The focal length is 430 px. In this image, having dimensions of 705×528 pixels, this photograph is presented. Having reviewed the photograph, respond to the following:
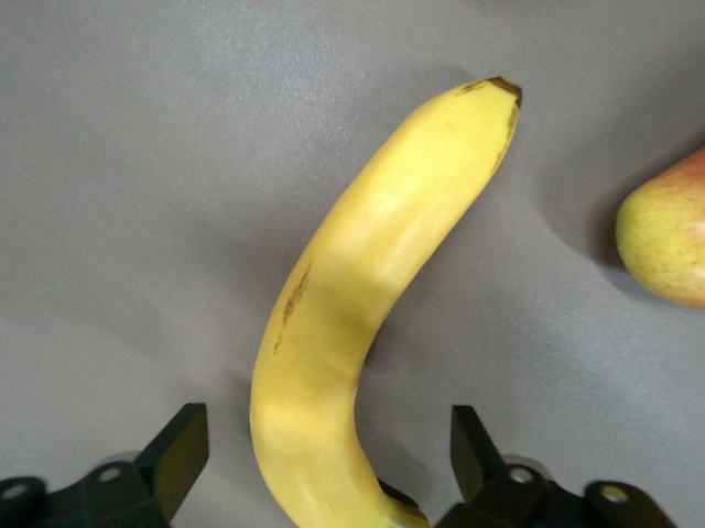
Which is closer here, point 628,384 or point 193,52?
point 193,52

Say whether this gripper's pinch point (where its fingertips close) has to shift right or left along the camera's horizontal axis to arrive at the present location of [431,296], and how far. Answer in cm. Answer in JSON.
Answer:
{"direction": "right", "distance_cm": 4.2}

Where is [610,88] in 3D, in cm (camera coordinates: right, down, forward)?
(9.8, -7.0, 16.3)

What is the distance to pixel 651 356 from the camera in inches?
7.18

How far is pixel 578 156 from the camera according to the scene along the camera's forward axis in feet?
0.550

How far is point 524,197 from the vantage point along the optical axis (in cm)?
17.1

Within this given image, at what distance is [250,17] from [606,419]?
224mm

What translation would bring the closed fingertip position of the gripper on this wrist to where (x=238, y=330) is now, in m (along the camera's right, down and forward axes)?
(-0.040, -0.036, 0.020)

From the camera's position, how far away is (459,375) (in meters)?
0.186

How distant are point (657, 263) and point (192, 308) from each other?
0.573 ft

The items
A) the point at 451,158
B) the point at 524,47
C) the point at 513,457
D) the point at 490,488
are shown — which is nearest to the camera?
the point at 490,488

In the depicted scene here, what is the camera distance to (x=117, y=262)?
0.179 m

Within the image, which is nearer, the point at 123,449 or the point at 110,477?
the point at 110,477

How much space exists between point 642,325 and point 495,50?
0.129 metres

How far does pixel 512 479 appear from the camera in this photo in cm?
10.5

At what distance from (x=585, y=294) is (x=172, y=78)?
0.618ft

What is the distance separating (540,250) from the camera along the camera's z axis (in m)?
0.175

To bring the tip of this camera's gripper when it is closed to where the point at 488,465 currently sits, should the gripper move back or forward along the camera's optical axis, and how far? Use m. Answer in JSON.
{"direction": "back", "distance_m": 0.049}

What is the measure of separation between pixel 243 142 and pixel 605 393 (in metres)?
0.187

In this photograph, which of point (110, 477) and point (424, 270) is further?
point (424, 270)

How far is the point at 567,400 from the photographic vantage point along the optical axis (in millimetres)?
187

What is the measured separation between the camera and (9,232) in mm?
177

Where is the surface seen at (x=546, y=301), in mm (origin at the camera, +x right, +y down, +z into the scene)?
(80, 14, 179)

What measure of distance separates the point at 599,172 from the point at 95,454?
252 mm

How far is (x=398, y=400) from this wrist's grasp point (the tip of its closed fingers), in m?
0.038

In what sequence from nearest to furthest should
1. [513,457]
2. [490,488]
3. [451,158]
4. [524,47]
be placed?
1. [490,488]
2. [451,158]
3. [524,47]
4. [513,457]

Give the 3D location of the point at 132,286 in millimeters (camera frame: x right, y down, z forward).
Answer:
(-95, 8, 181)
